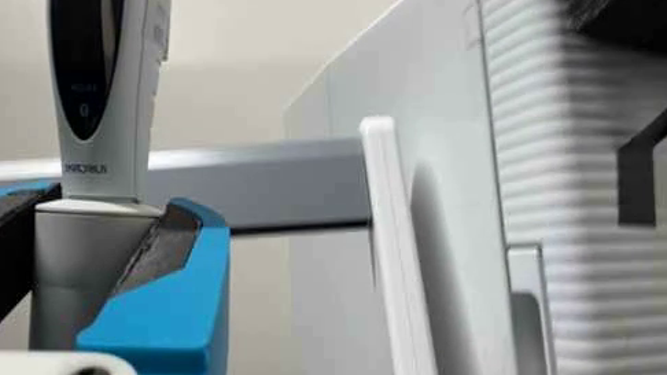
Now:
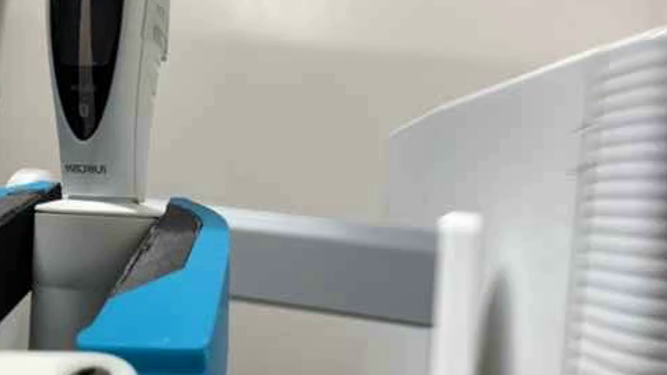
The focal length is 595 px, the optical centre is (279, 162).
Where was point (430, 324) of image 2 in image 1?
[369, 217]
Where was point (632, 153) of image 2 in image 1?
[518, 4]
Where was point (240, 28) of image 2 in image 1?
hidden
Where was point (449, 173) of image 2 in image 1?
[353, 111]
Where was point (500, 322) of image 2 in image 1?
[428, 212]
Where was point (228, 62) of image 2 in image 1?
hidden
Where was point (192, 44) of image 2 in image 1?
hidden
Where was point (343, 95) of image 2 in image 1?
[229, 103]
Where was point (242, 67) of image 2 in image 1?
hidden
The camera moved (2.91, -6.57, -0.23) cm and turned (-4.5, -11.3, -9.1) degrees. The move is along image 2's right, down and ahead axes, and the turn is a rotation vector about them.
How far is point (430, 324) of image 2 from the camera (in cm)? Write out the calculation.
Same point in image 1: (369, 217)
Lens distortion: small
Without the rotation = (369, 217) rotated by (4.5, 11.3, 9.1) degrees = (486, 195)
Disparity in y = 195 - 324 = -129 px
Pixels from centre = 195 - 162 = 33 px
Depth = (focal length * move down - pixels from centre * move ahead) / disparity = (595 * (-6.57) - 33 * (-0.23)) / (-129) = (-3909.15 - (-7.59)) / (-129) = -3901.56 / (-129) = 30.2 cm
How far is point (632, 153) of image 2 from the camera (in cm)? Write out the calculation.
Same point in image 1: (518, 4)
Lens distortion: too large to triangulate
Depth by eye ≈ 24.2 cm
